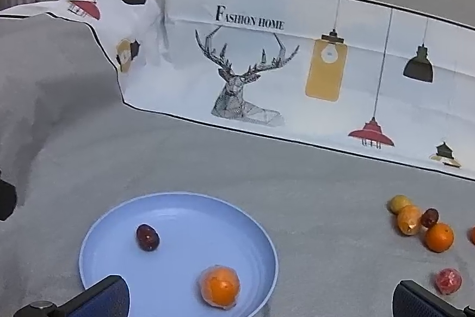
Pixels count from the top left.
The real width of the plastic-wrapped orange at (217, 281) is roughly 1.6in.
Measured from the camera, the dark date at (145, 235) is 16.4in away.
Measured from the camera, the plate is 17.8in away.
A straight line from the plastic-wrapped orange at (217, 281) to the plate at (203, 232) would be 3.8in long.
